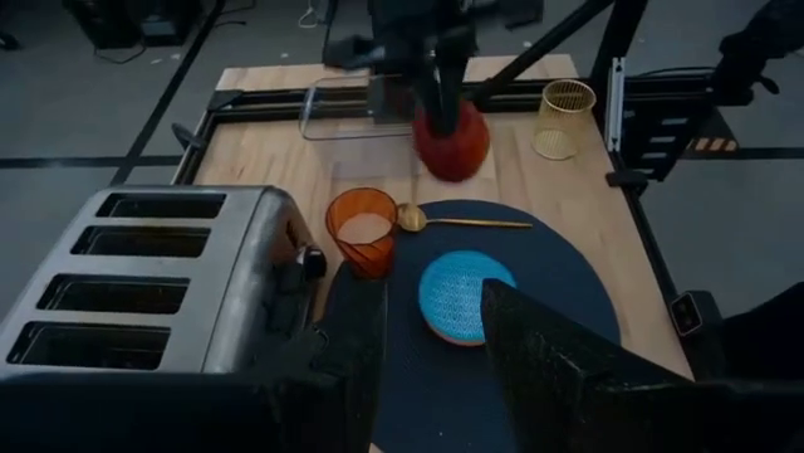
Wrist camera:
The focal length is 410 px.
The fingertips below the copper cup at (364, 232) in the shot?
Yes.
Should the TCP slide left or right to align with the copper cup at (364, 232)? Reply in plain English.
The side of the gripper that the copper cup at (364, 232) is on is the left.
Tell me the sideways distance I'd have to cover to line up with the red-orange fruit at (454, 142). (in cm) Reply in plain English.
To be in line with the red-orange fruit at (454, 142), the fingertips should slide 3.5 cm to the right.
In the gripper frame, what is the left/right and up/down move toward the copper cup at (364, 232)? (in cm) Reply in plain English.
The sideways and vertical offset from the gripper's axis to the copper cup at (364, 232) is 6.4 cm to the left and 12.9 cm down.
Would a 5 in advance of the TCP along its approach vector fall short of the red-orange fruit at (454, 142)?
Yes
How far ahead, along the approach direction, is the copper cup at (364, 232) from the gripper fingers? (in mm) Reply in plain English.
The along-axis distance from the fingertips to the copper cup at (364, 232) works out to 405 mm.
